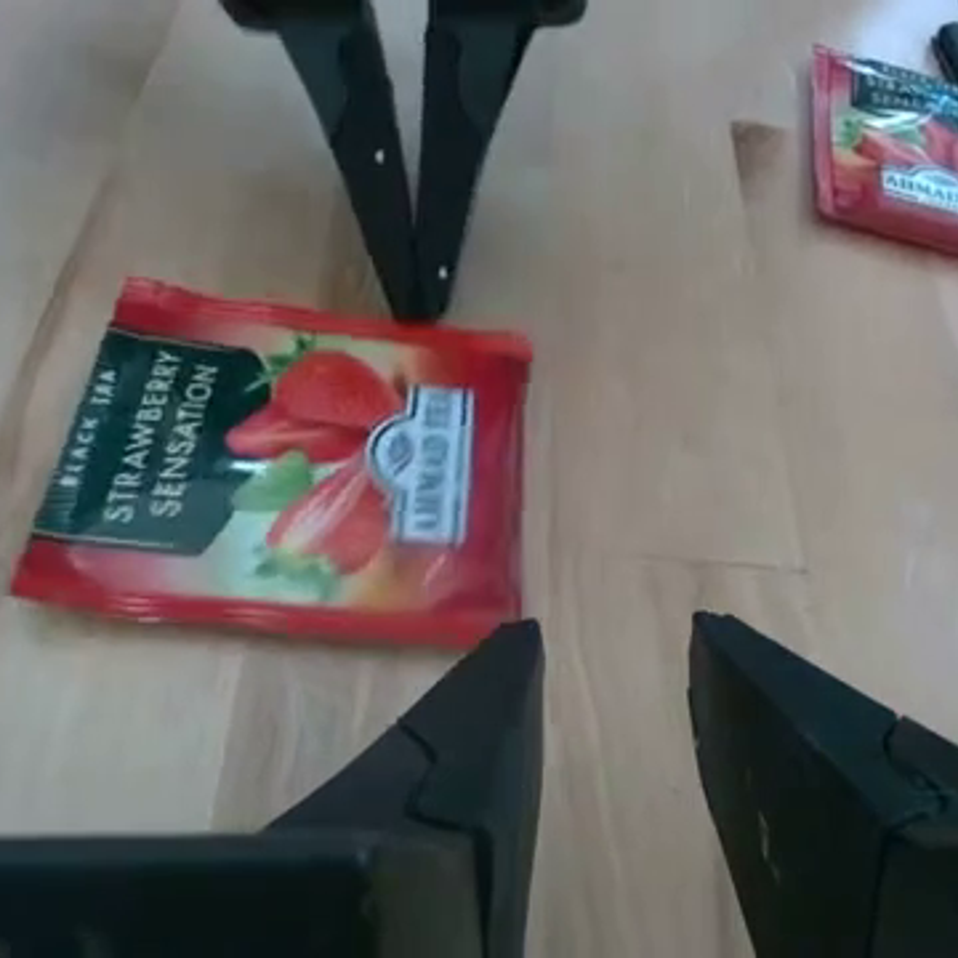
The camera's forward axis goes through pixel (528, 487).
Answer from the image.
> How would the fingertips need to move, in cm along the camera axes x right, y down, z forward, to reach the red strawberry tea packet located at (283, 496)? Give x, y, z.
(-5.1, -1.8, 3.5)
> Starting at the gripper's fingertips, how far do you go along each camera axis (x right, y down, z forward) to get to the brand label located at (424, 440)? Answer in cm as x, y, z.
(-2.9, -2.8, 4.6)
